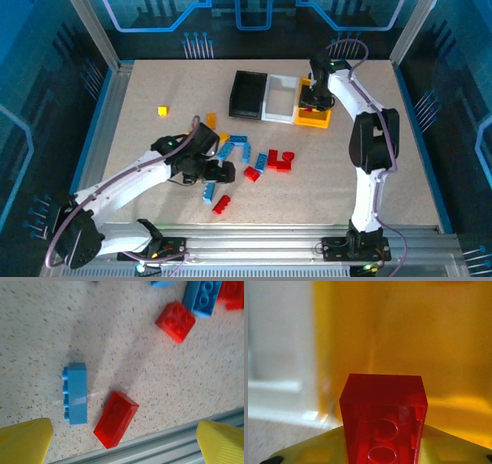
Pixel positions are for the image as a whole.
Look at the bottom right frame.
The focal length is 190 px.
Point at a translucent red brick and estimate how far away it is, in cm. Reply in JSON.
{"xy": [383, 421], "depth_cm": 7.3}
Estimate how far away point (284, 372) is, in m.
0.19
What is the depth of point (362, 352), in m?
0.14
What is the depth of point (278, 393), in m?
0.20
